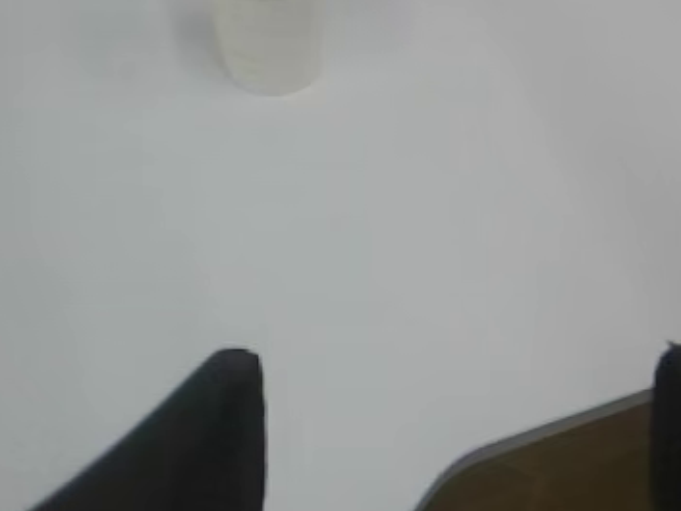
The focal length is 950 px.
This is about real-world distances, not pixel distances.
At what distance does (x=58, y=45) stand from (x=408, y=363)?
0.267 m

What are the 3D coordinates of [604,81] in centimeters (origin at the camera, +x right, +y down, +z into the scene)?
(14.8, -9.7, 51.5)

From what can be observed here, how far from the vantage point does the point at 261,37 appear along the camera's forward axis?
1.546 ft

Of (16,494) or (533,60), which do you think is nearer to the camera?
(16,494)

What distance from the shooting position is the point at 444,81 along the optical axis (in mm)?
516

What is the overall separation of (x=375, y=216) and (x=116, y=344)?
5.12 inches

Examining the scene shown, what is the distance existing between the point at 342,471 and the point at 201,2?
0.294m

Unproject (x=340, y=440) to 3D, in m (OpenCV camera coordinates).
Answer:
(0.001, 0.075, 0.398)

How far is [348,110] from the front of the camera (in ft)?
1.648

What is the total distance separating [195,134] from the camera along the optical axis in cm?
49.3

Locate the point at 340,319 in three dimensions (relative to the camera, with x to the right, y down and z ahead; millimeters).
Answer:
(0, 28, 431)

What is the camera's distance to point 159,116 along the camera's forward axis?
0.499m

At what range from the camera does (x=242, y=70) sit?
499 millimetres

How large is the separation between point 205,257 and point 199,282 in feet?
0.046

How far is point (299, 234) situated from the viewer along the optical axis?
0.457m

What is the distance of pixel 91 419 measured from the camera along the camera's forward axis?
0.406 metres

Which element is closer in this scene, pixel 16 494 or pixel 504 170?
pixel 16 494

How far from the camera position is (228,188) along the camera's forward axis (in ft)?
1.553

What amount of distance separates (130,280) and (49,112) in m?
0.115

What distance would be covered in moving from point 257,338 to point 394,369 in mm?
61

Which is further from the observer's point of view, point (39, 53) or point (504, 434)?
point (39, 53)
